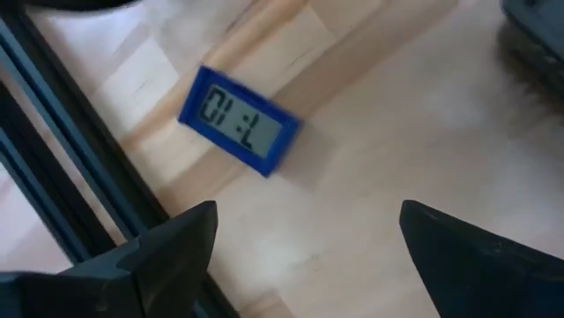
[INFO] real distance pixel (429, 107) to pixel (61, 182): 22.8 cm.
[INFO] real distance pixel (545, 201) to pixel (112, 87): 24.9 cm.
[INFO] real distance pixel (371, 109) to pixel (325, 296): 11.0 cm.
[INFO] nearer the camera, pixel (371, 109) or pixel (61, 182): Pixel (371, 109).
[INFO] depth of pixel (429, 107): 13.8 cm.
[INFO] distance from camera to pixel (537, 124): 12.7 cm.
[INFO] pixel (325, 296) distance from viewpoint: 16.8 cm.
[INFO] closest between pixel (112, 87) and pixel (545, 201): Pixel (545, 201).
